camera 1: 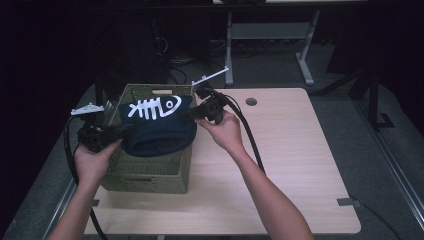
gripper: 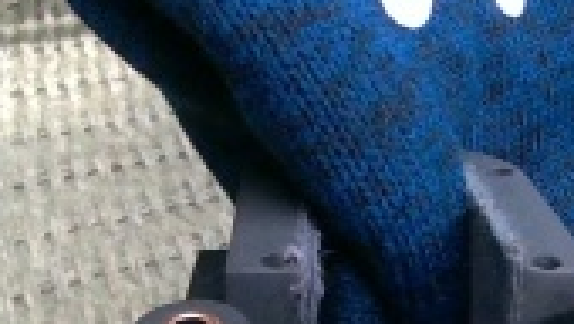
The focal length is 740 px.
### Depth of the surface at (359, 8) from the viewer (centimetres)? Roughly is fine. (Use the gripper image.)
About 9 centimetres.

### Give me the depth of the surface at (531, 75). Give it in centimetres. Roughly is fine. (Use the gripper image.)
About 11 centimetres.

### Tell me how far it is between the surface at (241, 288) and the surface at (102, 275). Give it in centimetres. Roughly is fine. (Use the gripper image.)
About 23 centimetres.

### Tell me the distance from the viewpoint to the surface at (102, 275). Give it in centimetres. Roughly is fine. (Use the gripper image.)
About 30 centimetres.

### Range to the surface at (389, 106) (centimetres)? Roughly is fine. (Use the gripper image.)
About 9 centimetres.

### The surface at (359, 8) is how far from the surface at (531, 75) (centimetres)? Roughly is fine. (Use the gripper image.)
About 4 centimetres.

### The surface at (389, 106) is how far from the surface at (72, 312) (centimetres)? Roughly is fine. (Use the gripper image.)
About 23 centimetres.

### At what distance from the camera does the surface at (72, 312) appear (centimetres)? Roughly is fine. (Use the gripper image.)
About 28 centimetres.

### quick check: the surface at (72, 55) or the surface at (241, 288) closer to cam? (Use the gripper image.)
The surface at (241, 288).

